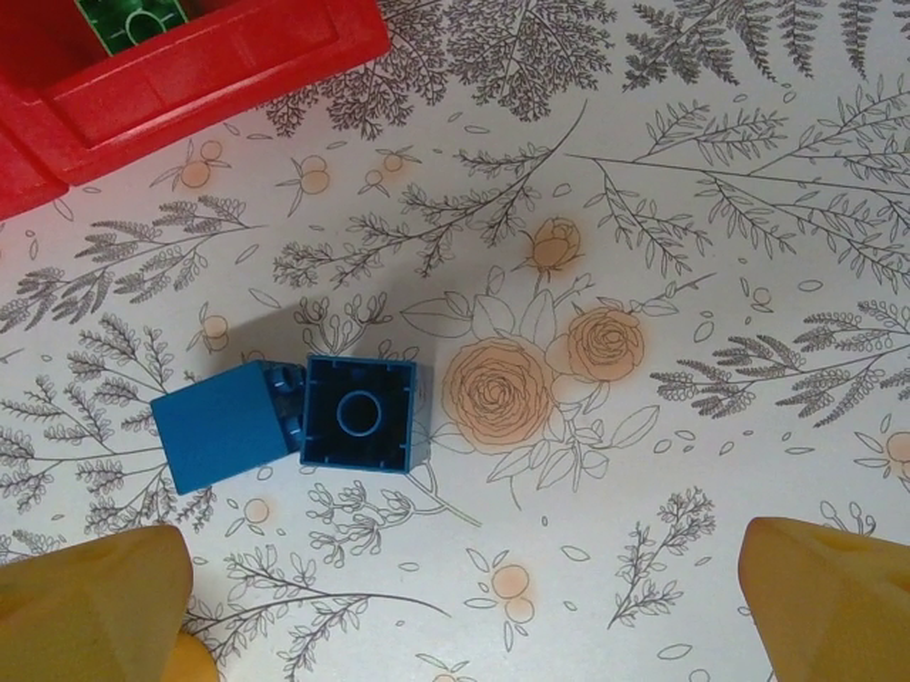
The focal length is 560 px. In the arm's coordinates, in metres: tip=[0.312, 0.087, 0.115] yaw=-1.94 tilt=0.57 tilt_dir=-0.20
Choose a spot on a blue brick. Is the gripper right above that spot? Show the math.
Blue brick: at (232, 422)
Where the gripper would land: (494, 477)
Error right in the image ~ -0.079 m
Error up in the image ~ 0.021 m
Image right, in the arm's axes = (cos(yaw), sin(yaw)) = (cos(-1.94), sin(-1.94)) = (-0.361, -0.933)
Image up, in the arm's axes = (-sin(yaw), cos(yaw)) = (0.933, -0.361)
Move = error right * image right + error up * image up = -0.079 * (-0.361, -0.933) + 0.021 * (0.933, -0.361) = (0.048, 0.066) m
Goal = tip + move = (0.312, 0.087) + (0.048, 0.066) = (0.360, 0.153) m
Length of the move = sqrt(0.048**2 + 0.066**2) = 0.082 m
Lined up (within 0.02 m)? 0.082 >= 0.02, so no
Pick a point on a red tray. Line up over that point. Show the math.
Red tray: at (83, 112)
Where the gripper would land: (494, 477)
Error right in the image ~ -0.124 m
Error up in the image ~ 0.119 m
Image right, in the arm's axes = (cos(yaw), sin(yaw)) = (cos(-1.94), sin(-1.94)) = (-0.361, -0.933)
Image up, in the arm's axes = (-sin(yaw), cos(yaw)) = (0.933, -0.361)
Move = error right * image right + error up * image up = -0.124 * (-0.361, -0.933) + 0.119 * (0.933, -0.361) = (0.156, 0.073) m
Goal = tip + move = (0.312, 0.087) + (0.156, 0.073) = (0.468, 0.160) m
Length of the move = sqrt(0.156**2 + 0.073**2) = 0.172 m
Lined up before the move (within 0.02 m)? 0.172 >= 0.02, so no
